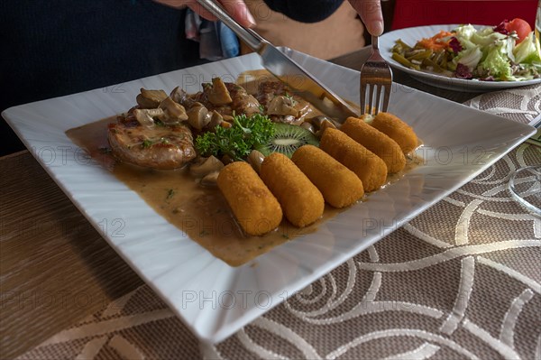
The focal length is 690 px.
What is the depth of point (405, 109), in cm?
64.3
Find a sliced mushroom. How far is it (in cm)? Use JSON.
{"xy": [206, 167], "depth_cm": 55.5}
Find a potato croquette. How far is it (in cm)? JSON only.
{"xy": [249, 198], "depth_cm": 48.2}
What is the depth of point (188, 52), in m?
0.918
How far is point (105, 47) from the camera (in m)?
0.825
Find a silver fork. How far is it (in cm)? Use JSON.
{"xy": [375, 80], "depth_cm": 64.7}
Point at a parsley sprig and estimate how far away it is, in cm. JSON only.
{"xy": [236, 137], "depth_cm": 57.3}
